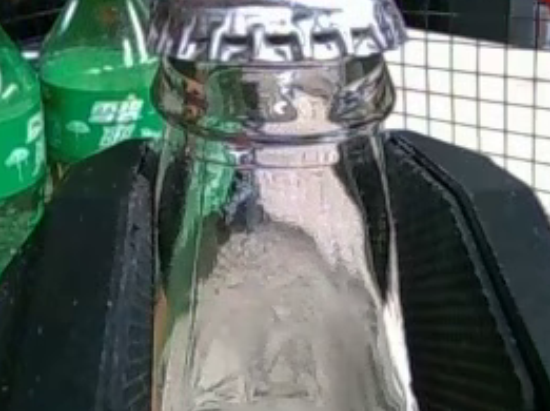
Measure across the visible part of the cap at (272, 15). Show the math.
Physical size ≈ 2.6 cm
Opposite edges: (152, 15), (399, 15)
Size in pixels = 399 − 152 = 247 px
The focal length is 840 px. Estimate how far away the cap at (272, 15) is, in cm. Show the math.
Distance = focal length × physical size ÷ size in pixels = 840 × 2.6 ÷ 247 = 8.8 cm
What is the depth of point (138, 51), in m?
0.36
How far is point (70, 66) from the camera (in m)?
0.36
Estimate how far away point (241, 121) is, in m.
0.09
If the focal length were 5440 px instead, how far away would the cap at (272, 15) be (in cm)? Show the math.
Distance = focal length × physical size ÷ size in pixels = 5440 × 2.6 ÷ 247 = 57.3 cm
